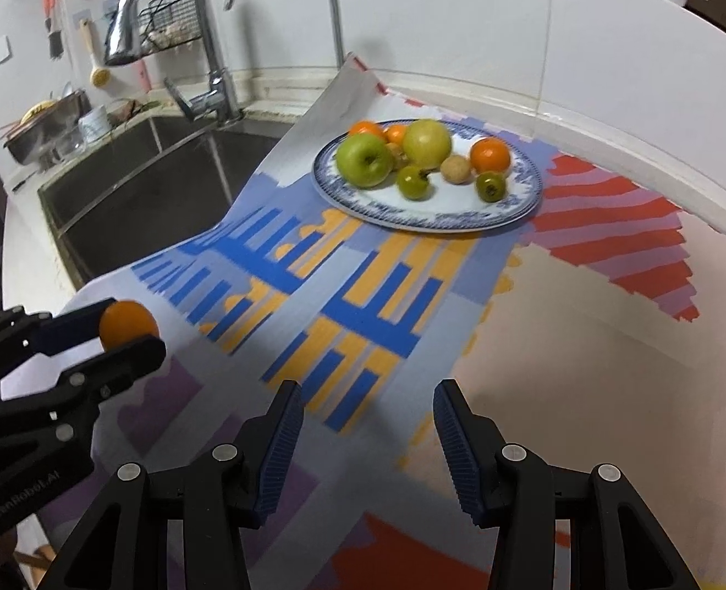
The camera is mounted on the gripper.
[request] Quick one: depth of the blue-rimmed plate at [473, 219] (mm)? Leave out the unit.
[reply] 243
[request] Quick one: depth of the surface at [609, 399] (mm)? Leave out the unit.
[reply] 153
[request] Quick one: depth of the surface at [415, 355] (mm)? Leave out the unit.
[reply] 186
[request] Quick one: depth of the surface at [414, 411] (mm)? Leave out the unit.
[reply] 164
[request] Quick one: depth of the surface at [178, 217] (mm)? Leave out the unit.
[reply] 397
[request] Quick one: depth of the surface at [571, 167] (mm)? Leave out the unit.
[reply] 314
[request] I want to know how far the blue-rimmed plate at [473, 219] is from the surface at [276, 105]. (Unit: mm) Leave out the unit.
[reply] 444
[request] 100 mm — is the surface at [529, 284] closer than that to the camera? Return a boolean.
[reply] False
